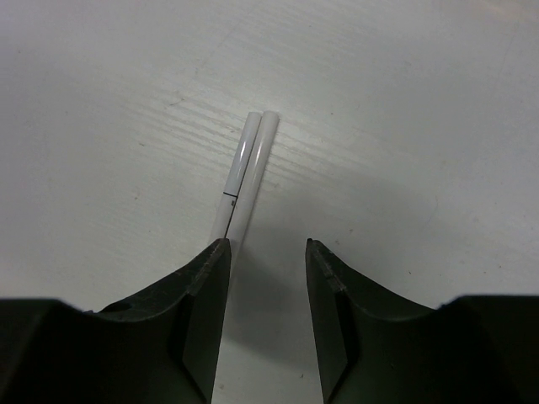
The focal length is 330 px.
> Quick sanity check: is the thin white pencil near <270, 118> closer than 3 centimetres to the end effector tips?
no
